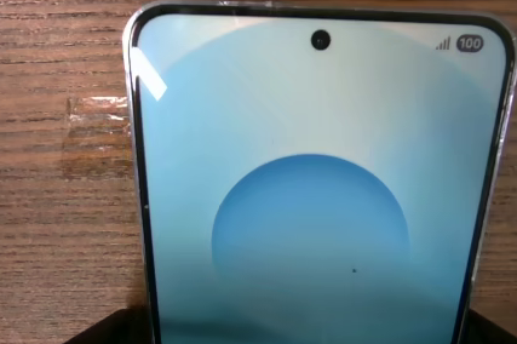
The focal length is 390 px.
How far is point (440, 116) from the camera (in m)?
0.073
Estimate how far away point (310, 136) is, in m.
0.074
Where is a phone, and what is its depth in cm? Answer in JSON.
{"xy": [319, 115], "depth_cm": 7.3}
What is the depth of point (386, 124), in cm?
7.3
